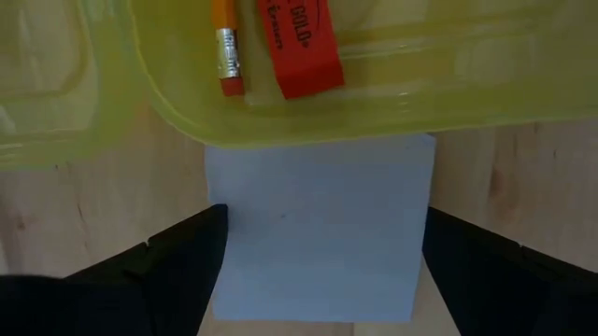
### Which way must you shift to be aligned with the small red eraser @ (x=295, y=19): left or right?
left

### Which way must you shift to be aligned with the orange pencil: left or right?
left

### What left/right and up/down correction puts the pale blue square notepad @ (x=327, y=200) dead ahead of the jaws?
left 0.1 centimeters and up 1.0 centimeters

